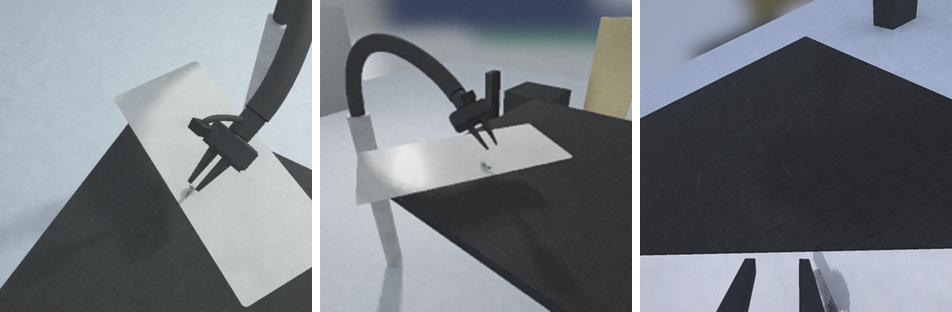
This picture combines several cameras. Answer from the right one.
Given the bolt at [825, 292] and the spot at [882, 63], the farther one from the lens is the spot at [882, 63].
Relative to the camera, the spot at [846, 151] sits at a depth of 25.5 centimeters.
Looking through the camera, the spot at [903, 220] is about 18.6 centimeters away.
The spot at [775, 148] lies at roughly 29.5 centimeters from the camera.
